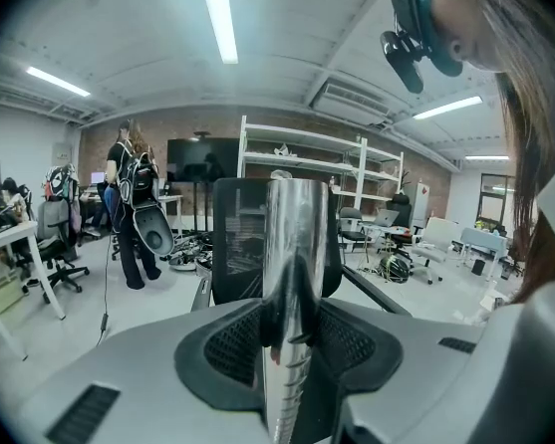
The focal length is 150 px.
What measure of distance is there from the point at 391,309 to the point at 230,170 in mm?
2597

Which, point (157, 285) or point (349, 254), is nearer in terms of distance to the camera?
point (157, 285)

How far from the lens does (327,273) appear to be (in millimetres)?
563

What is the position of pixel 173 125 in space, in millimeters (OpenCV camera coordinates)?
(-2127, -1959, 2486)

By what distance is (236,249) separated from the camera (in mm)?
497

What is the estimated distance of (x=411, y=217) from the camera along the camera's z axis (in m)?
2.962

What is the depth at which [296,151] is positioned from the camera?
287.7cm

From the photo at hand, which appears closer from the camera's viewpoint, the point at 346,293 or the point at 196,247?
the point at 346,293

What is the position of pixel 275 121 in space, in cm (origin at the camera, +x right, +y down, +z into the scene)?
(-6.0, -201.6, 274.1)

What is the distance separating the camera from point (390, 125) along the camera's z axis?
258.7 centimetres

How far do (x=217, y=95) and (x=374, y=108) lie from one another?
3.036 meters

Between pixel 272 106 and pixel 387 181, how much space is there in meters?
3.255

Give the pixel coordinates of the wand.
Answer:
(294,262)

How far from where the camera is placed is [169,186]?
2614 mm

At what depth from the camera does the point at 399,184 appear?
2628 mm

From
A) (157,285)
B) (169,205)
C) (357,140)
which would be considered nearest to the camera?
(157,285)

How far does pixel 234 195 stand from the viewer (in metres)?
0.530

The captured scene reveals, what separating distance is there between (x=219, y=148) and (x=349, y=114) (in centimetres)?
262.9
